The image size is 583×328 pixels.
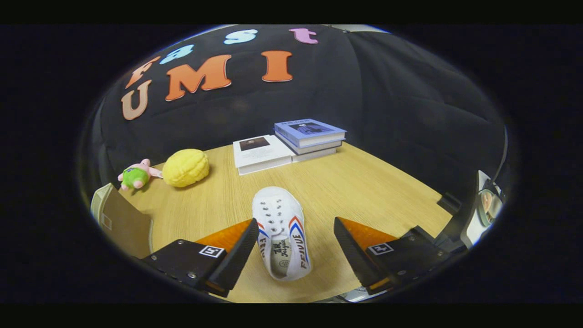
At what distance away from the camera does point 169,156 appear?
611 mm

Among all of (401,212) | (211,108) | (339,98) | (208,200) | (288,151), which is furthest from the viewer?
(339,98)

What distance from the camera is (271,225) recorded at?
202 millimetres

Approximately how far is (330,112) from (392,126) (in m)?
0.394

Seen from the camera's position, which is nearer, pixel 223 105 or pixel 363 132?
pixel 223 105

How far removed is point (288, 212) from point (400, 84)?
0.951m

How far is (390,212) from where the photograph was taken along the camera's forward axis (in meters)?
0.246

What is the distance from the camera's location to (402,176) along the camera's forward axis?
0.342 metres

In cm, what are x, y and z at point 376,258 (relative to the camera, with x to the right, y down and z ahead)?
(4.6, 5.8, 6.1)

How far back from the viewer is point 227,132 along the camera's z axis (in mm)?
691

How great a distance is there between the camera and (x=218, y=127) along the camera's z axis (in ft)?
2.149

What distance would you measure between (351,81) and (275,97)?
509 mm

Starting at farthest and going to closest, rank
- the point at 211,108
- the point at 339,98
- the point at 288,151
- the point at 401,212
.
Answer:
the point at 339,98 → the point at 211,108 → the point at 288,151 → the point at 401,212

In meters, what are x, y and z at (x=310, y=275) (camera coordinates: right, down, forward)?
(0.021, 0.174, 0.161)

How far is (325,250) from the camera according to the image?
0.646 feet

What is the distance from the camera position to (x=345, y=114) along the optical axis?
86.5 cm

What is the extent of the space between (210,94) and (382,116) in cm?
97.4

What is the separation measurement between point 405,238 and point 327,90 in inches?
34.94

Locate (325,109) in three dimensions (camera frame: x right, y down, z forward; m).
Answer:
(0.175, -0.413, 0.802)

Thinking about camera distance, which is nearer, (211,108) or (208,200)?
(208,200)

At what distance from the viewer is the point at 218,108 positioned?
0.599 metres

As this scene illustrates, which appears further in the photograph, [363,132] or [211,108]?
[363,132]

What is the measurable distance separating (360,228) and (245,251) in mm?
100
